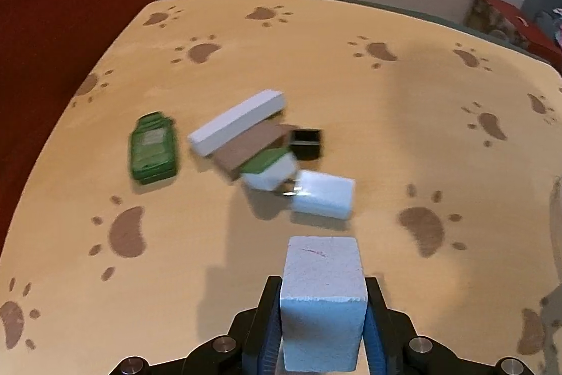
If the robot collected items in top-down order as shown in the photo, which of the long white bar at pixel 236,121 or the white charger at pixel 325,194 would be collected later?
the white charger

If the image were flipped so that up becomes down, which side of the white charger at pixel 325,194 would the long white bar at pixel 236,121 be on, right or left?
left

